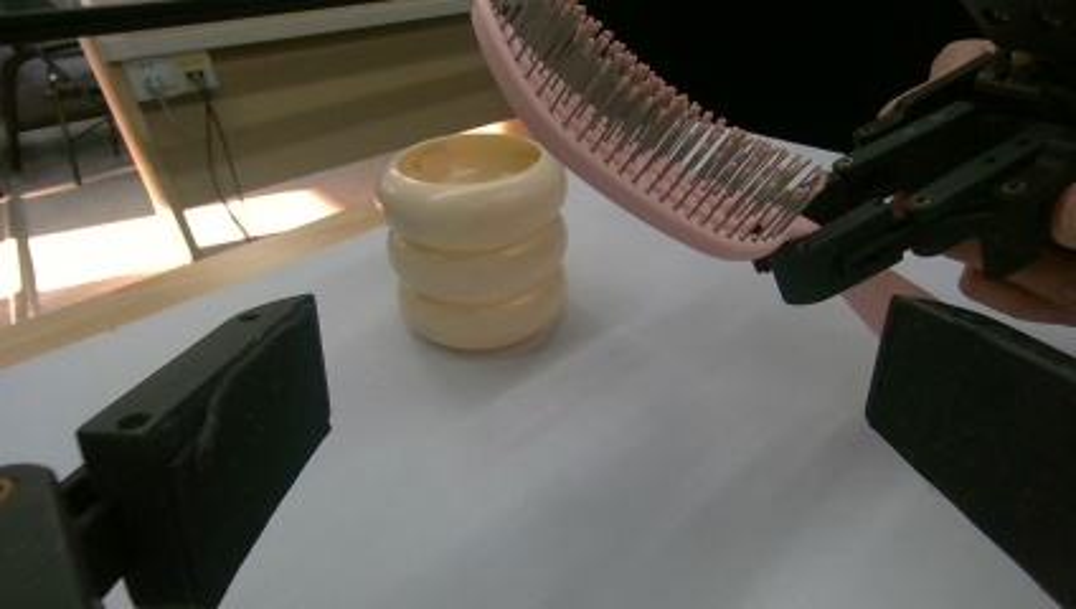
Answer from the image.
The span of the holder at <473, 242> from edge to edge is 10 cm.
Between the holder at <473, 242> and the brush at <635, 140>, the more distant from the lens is the holder.
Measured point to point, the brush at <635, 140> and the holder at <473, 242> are 13 cm apart.
